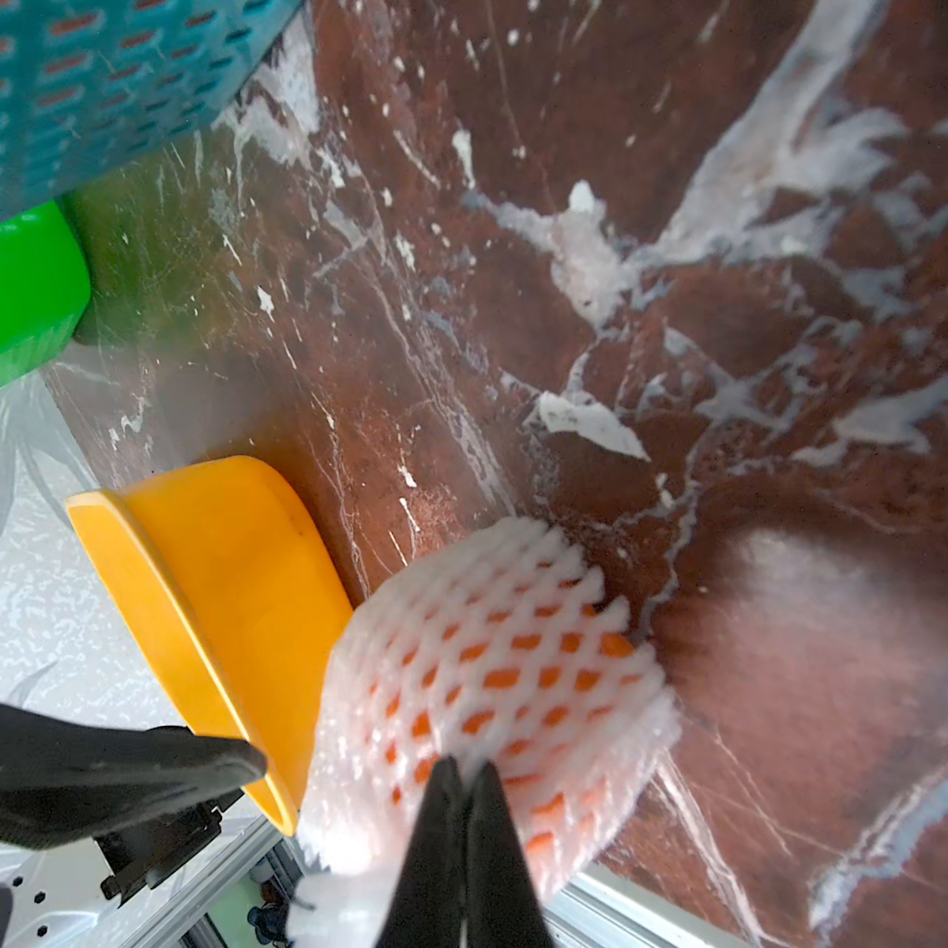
Measured along the approach axis, the fingertips are short of the yellow tray at pixel (x=205, y=544) by 106 mm.
With the gripper as reference, the yellow tray at pixel (x=205, y=544) sits to the left.
